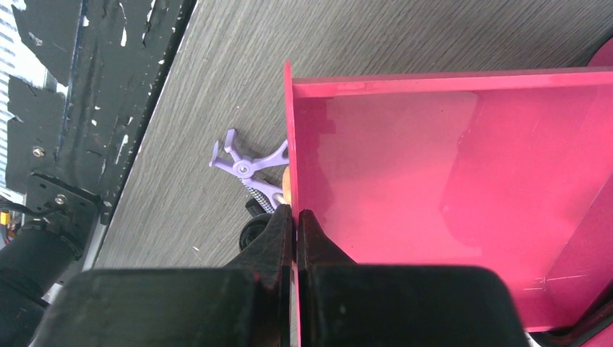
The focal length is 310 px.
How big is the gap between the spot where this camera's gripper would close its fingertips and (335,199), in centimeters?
4.4

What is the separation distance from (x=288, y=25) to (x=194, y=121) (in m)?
0.112

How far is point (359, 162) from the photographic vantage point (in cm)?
17.4

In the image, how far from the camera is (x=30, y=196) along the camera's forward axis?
0.328 metres

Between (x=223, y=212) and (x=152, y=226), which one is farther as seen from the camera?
(x=152, y=226)

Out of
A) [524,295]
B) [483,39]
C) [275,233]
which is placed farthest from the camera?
[524,295]

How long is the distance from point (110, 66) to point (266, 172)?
5.88 inches

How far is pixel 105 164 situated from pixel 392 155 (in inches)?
10.84

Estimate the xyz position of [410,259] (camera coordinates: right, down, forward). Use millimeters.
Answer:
(77, 59, 222)

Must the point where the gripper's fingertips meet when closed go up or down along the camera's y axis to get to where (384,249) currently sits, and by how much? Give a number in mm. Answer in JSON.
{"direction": "down", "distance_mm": 32}

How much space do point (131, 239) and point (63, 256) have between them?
0.072m

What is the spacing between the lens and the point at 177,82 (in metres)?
0.245

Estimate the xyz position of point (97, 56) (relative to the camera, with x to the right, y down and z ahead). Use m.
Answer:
(-0.159, -0.094, 0.239)

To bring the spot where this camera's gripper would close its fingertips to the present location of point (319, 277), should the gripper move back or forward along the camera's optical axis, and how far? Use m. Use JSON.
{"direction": "back", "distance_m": 0.114}

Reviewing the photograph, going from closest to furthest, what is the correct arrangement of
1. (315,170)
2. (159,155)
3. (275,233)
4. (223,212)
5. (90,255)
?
(275,233) → (315,170) → (159,155) → (223,212) → (90,255)

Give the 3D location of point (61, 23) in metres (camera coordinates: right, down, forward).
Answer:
(-0.174, -0.111, 0.223)

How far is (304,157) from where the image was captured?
0.169 metres

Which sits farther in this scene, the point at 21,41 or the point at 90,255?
the point at 90,255

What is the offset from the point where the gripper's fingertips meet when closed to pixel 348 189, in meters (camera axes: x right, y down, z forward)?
(0.030, -0.011, 0.035)

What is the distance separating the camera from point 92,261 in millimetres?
393

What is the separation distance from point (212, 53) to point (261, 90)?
0.044 metres

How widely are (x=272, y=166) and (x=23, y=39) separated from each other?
0.695ft

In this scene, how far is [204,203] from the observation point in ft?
1.052

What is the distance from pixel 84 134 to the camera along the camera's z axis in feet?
0.931

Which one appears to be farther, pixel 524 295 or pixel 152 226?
pixel 152 226

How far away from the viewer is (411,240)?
0.695 ft

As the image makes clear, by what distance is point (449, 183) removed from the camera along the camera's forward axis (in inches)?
7.44
